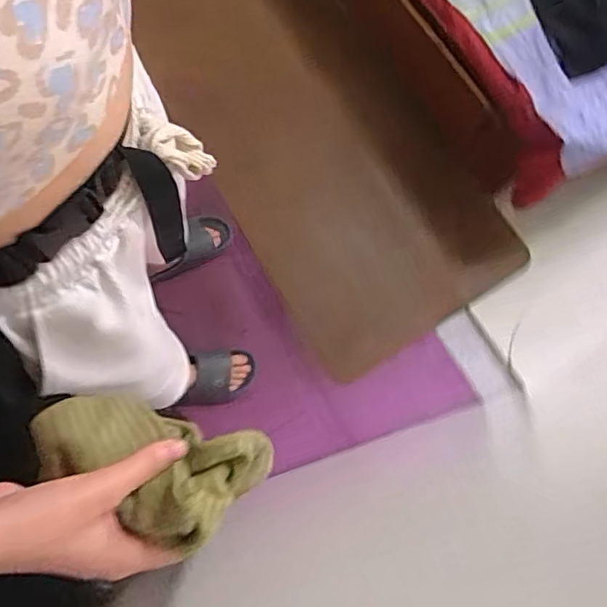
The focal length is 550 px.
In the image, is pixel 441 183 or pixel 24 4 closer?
pixel 24 4

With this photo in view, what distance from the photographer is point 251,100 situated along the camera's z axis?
1.603 metres

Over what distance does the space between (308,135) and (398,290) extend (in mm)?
542

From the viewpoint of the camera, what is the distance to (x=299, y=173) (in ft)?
5.412

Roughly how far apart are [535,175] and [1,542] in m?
1.211

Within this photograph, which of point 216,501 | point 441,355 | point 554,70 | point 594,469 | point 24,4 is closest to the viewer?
point 24,4

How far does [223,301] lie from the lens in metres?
1.413

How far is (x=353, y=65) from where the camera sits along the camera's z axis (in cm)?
161.7

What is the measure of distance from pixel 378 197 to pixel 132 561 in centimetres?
141.1

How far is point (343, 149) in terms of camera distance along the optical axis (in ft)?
5.408

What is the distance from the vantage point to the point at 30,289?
1.301 feet

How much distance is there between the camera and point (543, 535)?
4.198ft

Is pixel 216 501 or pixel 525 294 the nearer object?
pixel 216 501

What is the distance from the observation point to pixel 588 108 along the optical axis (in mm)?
1137

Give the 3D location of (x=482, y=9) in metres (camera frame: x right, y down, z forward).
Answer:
(0.396, -0.650, 1.153)

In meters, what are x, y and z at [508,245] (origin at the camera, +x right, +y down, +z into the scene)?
(0.571, -0.168, 1.550)

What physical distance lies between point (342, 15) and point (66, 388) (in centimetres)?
146.8

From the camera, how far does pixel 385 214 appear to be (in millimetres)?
1644

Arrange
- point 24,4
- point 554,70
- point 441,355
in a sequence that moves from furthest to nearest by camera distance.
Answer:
point 441,355 → point 554,70 → point 24,4

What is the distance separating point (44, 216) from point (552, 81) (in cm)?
115.0

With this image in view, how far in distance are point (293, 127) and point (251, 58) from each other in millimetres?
244

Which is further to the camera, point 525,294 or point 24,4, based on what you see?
point 525,294

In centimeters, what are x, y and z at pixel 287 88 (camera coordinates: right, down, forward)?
(-4.9, -66.2, 161.2)
